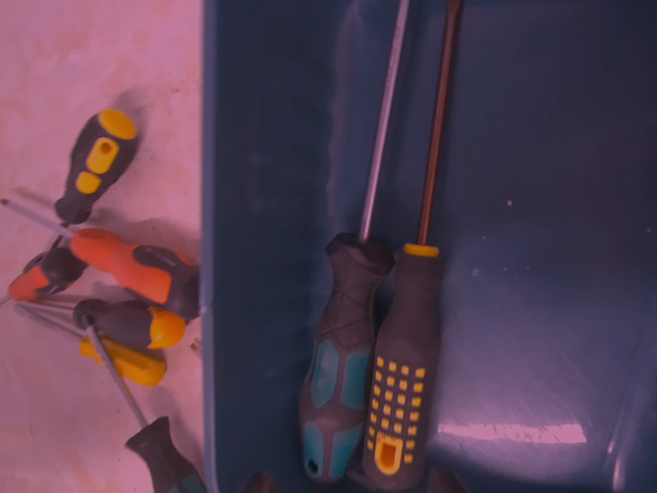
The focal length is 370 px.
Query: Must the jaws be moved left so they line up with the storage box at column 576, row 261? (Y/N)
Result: N
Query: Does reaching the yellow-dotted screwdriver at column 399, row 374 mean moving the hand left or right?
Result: right
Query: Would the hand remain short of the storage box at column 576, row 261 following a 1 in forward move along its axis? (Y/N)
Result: Y
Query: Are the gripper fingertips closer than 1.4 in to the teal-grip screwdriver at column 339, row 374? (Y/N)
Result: N
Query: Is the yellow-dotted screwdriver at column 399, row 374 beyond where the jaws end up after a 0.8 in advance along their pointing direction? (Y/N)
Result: Y
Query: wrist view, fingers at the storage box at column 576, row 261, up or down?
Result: up
